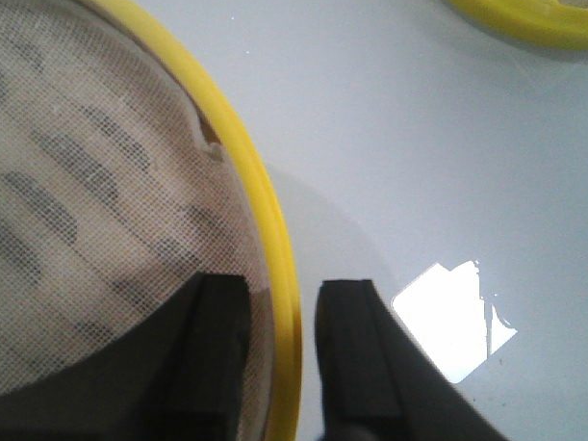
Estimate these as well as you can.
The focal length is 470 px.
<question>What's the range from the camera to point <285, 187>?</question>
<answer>0.242 m</answer>
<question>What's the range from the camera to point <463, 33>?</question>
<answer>0.261 m</answer>
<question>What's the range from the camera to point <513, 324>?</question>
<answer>0.247 m</answer>
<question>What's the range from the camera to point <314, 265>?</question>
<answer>0.240 m</answer>
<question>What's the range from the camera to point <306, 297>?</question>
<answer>0.238 m</answer>
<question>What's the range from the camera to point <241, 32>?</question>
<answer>0.247 m</answer>
